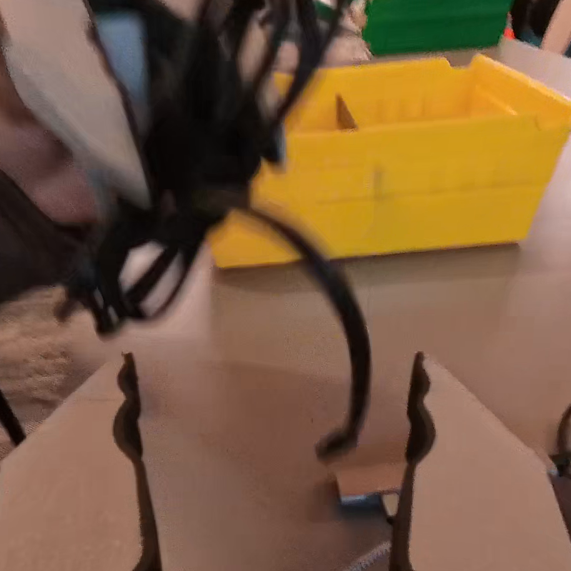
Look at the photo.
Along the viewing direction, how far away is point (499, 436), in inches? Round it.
Approximately 4 inches.
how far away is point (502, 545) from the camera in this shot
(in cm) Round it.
Roughly 7 centimetres.
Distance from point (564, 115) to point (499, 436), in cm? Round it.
Just about 38 centimetres.
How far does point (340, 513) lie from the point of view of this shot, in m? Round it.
Close to 0.23 metres.
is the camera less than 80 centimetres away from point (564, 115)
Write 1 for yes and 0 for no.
1
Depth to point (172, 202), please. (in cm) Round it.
14 centimetres.
